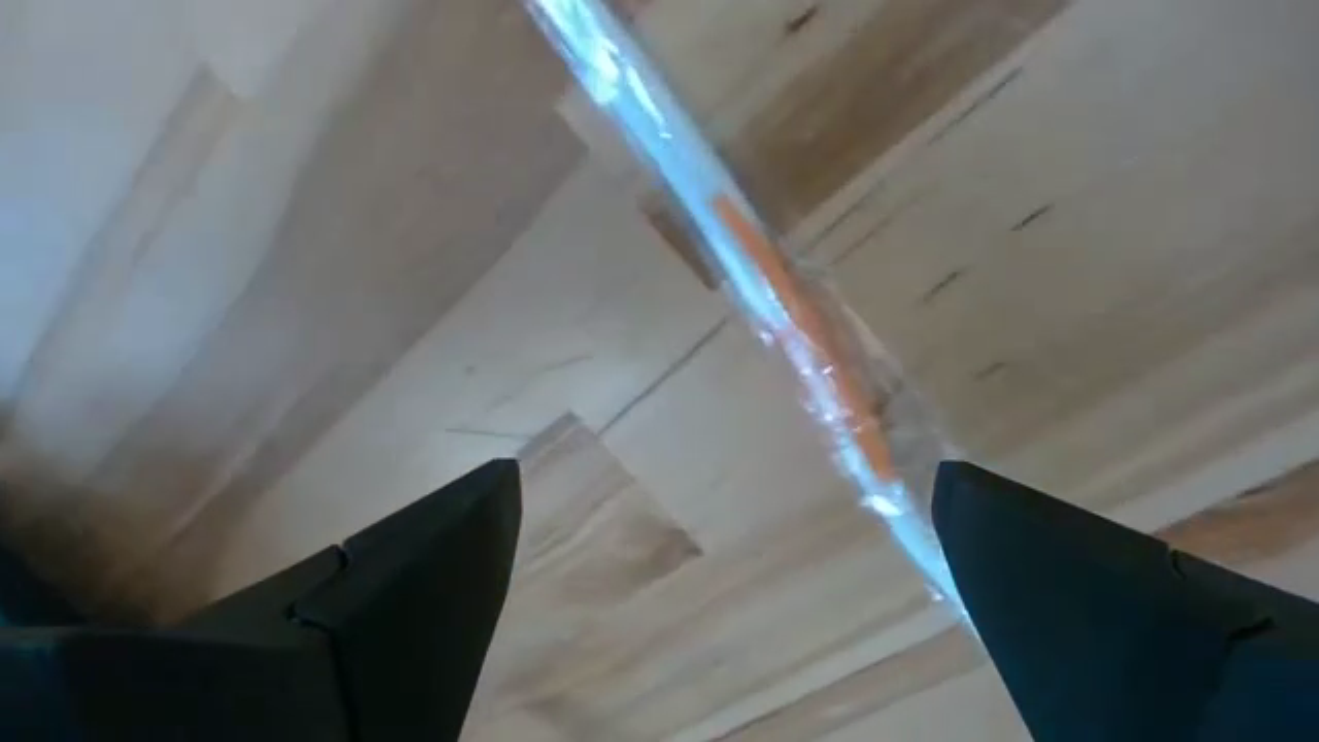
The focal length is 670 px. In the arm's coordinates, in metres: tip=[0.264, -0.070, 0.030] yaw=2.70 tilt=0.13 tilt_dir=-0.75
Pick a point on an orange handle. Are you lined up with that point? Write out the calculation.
Orange handle: at (819, 332)
Spot straight below the gripper: (730, 436)
Gap right in the picture ≈ 0.015 m
Gap up in the picture ≈ 0.022 m
Picture right, in the arm's axes = (cos(yaw), sin(yaw)) = (cos(2.70), sin(2.70)) = (-0.904, 0.427)
Picture up, in the arm's axes = (-sin(yaw), cos(yaw)) = (-0.427, -0.904)
Move = gap right · picture right + gap up · picture up = 0.015 · (-0.904, 0.427) + 0.022 · (-0.427, -0.904) = (-0.023, -0.013) m
New position = tip + move = (0.264, -0.070) + (-0.023, -0.013) = (0.241, -0.083) m
Length of the move = √((-0.023)² + (-0.013)²) = 0.026 m
Lined up (within 0.02 m)? 0.026 ≥ 0.02, so no
